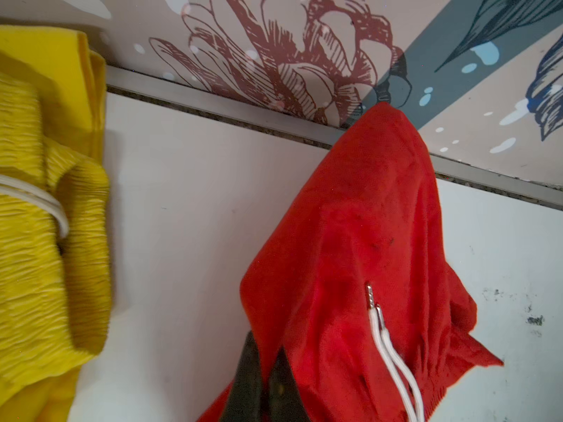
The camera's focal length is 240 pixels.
Query: Compute the depth of the spot at (259, 396) in camera coordinates.
Result: Approximately 6.6 cm
Query: Out of the spot at (56, 53) and the spot at (280, 364), which one is the farther away?
Result: The spot at (56, 53)
Query: Distance of the spot at (182, 325) from the lens?
Result: Approximately 19.8 cm
